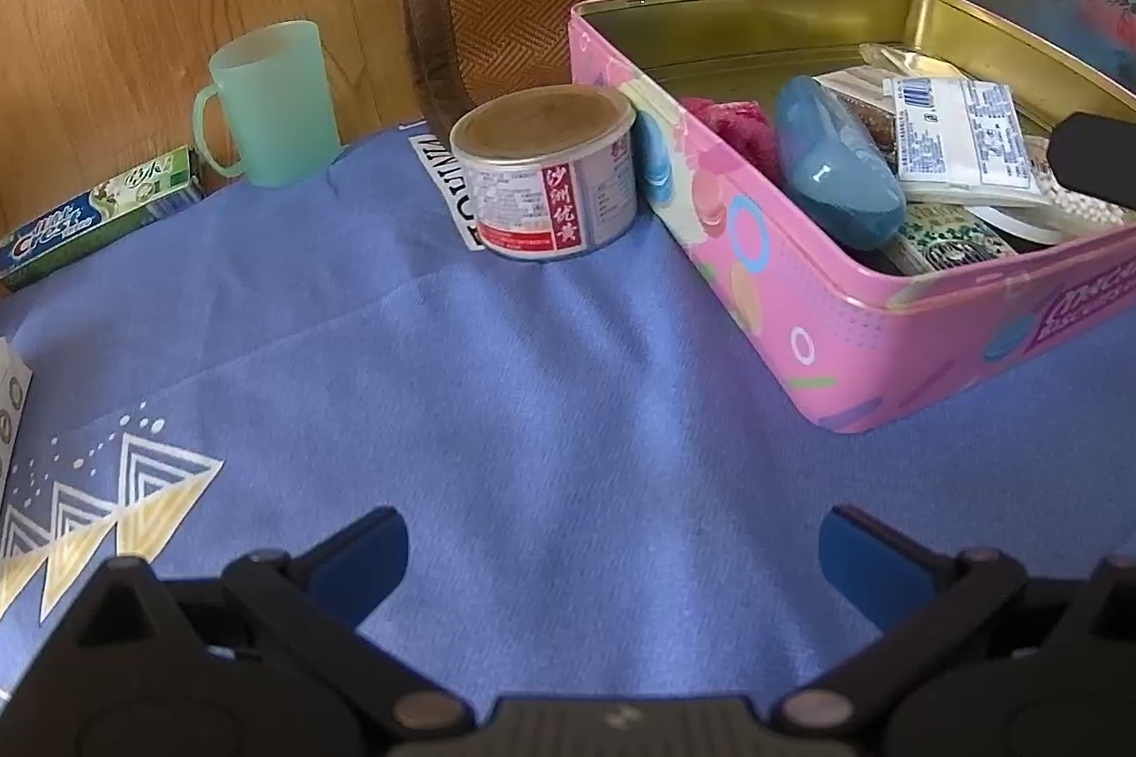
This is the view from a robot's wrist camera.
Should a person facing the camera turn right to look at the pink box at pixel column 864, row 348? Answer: no
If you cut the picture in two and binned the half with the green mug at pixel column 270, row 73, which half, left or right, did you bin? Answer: left
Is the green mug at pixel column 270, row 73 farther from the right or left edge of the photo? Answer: right
